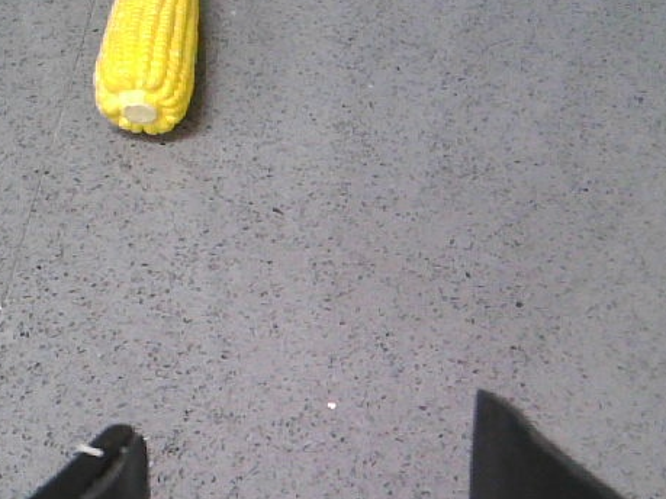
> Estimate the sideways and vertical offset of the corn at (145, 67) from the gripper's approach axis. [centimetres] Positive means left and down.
+8.4, -4.2
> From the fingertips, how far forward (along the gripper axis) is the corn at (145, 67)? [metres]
0.283
